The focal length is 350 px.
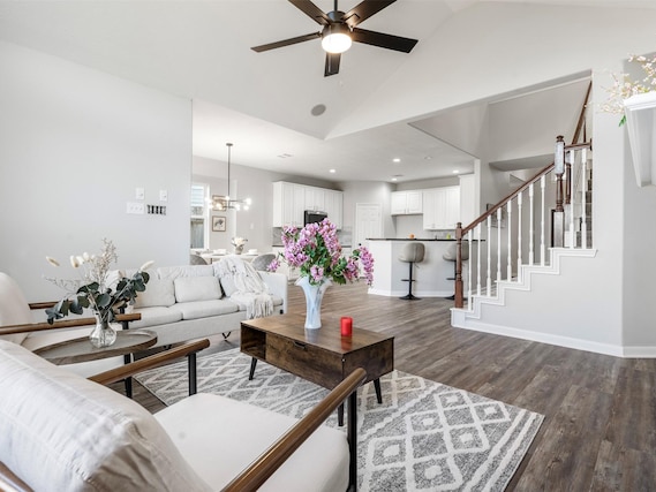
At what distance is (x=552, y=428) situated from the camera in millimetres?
1902

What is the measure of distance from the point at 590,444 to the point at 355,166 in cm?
649

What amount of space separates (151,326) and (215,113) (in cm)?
298

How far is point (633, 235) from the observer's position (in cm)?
306

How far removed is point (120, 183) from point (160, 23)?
164 centimetres

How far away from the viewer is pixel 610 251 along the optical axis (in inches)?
123

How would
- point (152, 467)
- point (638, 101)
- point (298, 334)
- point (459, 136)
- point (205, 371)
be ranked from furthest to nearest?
point (459, 136) → point (205, 371) → point (298, 334) → point (638, 101) → point (152, 467)

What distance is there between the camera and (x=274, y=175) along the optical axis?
8.23m

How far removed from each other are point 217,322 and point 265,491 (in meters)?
2.59

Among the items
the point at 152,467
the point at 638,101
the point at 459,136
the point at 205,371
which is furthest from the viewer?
the point at 459,136

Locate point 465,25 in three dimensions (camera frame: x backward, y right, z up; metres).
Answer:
(-4.20, 1.68, 2.69)

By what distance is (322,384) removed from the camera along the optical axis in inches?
79.6

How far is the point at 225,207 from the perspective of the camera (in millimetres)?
6755

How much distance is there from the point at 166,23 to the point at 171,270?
93.9 inches

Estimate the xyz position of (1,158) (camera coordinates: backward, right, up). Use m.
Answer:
(-3.08, -2.87, 0.77)

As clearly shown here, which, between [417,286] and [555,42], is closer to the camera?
[555,42]

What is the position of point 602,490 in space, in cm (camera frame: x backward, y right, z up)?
(-145, 116, -103)

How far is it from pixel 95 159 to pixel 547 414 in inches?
174

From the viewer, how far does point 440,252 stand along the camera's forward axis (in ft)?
20.6

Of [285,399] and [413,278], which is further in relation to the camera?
[413,278]

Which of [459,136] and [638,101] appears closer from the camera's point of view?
[638,101]

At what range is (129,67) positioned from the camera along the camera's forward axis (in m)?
3.59

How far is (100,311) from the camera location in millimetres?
1952
